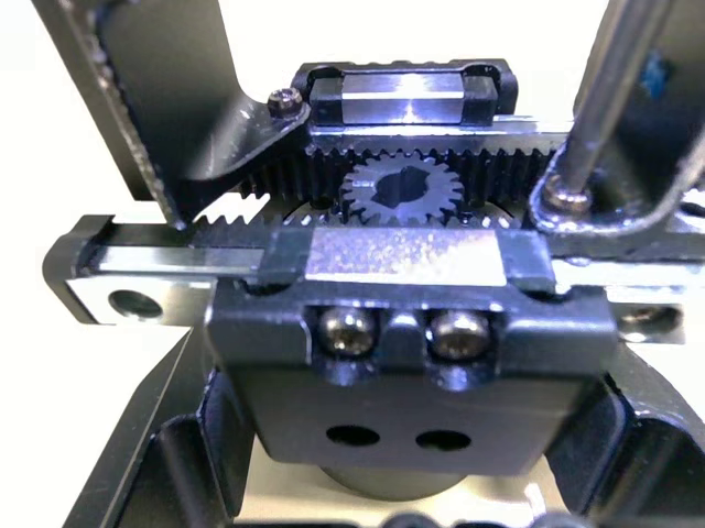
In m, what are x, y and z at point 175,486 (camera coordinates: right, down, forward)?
(-0.025, 0.032, 0.061)

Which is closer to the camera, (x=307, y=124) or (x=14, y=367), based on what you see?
(x=307, y=124)

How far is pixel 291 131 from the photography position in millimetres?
69

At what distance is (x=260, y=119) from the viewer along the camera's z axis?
0.230 feet

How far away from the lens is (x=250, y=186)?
74 millimetres

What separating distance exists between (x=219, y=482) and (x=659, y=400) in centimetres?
6.6

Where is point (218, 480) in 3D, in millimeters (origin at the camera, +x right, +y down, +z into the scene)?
(-20, 33, 65)

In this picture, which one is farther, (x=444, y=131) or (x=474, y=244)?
(x=444, y=131)

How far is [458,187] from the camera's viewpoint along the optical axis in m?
0.07

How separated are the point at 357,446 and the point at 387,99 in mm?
55

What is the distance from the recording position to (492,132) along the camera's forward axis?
0.07m

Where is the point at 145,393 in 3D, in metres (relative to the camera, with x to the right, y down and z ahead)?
(-0.031, 0.020, 0.064)

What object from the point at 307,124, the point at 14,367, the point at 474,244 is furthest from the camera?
the point at 14,367

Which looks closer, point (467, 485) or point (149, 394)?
point (149, 394)

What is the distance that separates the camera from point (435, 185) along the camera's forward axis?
6.7 centimetres

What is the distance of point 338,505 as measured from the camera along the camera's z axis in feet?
0.27

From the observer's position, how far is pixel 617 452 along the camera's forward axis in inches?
2.38

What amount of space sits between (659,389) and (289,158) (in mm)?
68

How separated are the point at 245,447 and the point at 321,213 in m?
0.04

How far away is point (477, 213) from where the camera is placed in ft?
0.24

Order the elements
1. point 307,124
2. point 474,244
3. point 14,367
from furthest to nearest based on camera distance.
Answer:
point 14,367 > point 307,124 > point 474,244

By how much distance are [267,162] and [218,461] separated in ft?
0.15

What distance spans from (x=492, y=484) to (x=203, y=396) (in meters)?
0.06
